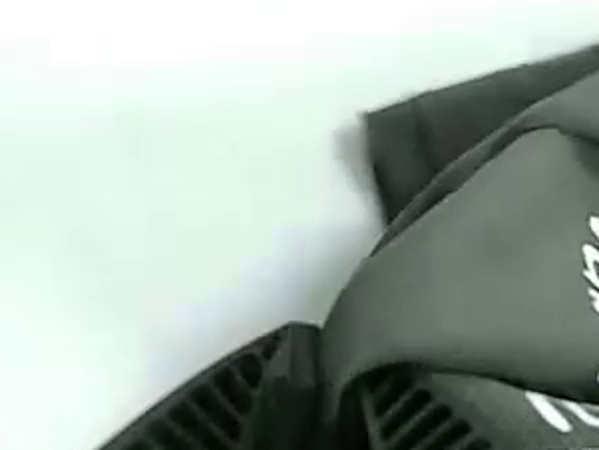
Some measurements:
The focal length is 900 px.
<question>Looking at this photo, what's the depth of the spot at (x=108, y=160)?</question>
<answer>8.8 inches.</answer>
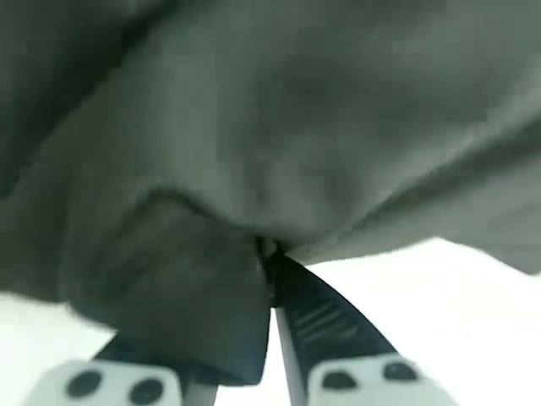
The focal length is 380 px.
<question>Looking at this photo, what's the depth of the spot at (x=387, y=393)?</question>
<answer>2.8 inches.</answer>
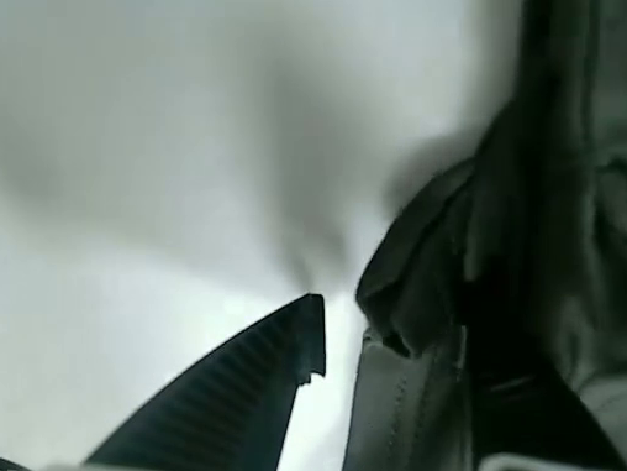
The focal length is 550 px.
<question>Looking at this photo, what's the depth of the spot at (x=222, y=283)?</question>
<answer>4.9 inches.</answer>
